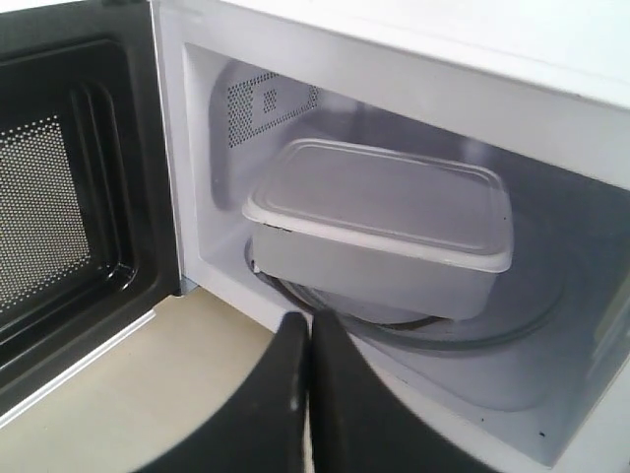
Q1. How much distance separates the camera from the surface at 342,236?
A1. approx. 0.326 metres

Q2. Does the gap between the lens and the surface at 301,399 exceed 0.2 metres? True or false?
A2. false

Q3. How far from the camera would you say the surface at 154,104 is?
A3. approx. 0.311 metres

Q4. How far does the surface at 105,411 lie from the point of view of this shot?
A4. approx. 0.339 metres

